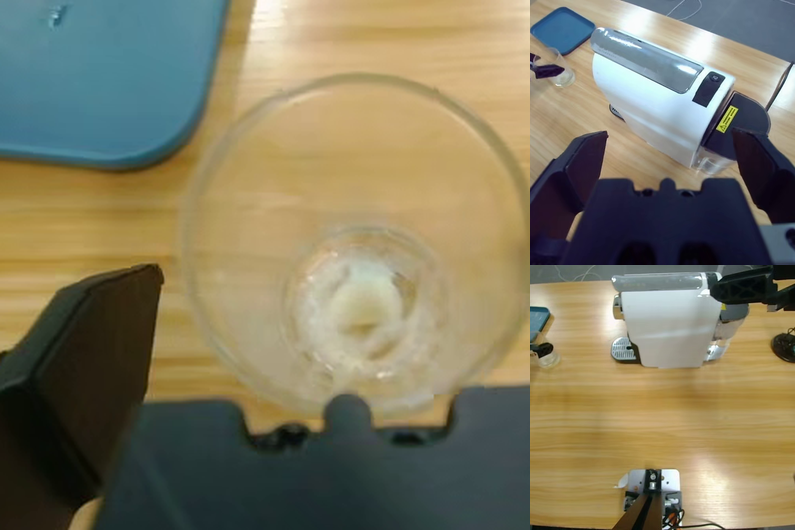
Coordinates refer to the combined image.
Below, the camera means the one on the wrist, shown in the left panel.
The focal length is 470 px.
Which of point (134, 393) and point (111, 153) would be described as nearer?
point (134, 393)

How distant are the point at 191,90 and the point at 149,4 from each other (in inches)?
2.03

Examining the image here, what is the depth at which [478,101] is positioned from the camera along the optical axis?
0.183 m

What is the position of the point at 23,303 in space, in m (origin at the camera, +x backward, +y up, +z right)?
(-0.203, -0.016, -0.095)

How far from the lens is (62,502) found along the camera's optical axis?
3.29 inches

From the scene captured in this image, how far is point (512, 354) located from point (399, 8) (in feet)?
0.502

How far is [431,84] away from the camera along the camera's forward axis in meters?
0.190

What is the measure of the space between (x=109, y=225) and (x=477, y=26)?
6.82 inches

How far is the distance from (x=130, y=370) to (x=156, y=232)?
0.103 meters

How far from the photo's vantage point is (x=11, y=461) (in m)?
0.074

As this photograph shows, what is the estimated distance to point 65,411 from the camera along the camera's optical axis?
0.261ft

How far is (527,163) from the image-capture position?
17.1 centimetres

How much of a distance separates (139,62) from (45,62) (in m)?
0.044

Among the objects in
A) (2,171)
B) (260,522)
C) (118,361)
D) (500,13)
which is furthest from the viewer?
(2,171)

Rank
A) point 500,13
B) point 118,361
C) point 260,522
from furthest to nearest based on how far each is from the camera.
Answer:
1. point 500,13
2. point 118,361
3. point 260,522

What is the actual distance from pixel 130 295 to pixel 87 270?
103 mm

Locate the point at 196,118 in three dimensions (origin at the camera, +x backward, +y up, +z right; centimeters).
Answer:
(-20.5, 6.0, -2.7)

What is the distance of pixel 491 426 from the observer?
0.163 ft

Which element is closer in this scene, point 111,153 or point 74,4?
point 111,153

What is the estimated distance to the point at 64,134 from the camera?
21.8 cm

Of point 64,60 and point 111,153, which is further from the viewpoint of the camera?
point 64,60

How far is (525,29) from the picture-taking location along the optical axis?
0.187 meters

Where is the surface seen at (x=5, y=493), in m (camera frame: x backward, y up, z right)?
(-0.072, -0.033, -0.037)
